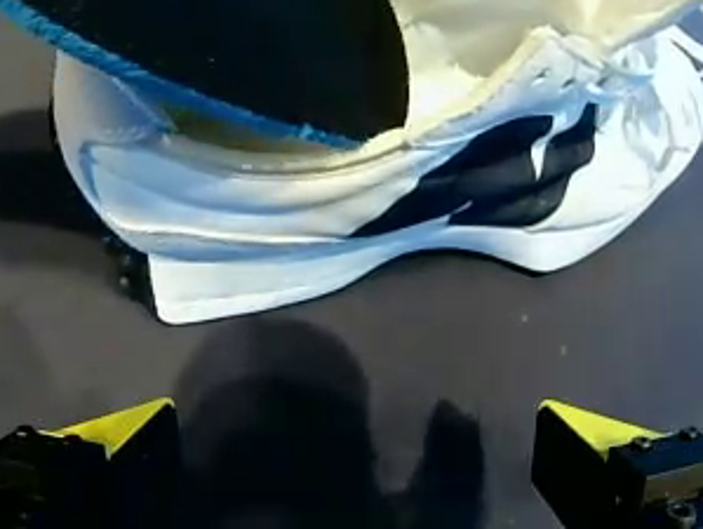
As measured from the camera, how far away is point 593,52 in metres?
0.12

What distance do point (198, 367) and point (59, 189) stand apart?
0.332 ft

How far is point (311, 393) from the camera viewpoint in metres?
0.18

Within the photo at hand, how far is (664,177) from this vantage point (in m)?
0.19

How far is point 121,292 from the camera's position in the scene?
0.592 feet

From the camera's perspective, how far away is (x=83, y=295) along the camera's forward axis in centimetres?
17.7

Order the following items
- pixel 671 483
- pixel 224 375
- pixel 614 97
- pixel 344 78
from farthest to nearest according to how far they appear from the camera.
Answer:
1. pixel 224 375
2. pixel 614 97
3. pixel 344 78
4. pixel 671 483

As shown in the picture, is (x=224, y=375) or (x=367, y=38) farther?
(x=224, y=375)

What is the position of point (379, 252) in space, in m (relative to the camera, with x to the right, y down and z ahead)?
(0.010, -0.004, 0.181)

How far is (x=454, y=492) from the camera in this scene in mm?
173

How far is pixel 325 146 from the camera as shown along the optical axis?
116mm

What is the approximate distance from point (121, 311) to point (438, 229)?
12.4 cm

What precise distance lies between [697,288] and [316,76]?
0.23 metres

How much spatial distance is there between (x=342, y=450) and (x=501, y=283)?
0.10 meters

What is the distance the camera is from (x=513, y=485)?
0.18 m

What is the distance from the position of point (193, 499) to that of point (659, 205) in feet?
0.86

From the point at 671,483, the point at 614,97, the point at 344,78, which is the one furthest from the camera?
the point at 614,97

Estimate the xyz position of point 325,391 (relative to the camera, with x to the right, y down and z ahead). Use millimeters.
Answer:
(-10, 47, 180)

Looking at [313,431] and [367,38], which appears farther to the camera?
[313,431]

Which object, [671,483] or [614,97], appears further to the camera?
[614,97]

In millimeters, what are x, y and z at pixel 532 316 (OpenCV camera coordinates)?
(77, 23, 202)

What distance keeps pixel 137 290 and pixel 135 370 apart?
31 millimetres

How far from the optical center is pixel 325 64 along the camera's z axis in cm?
10.4
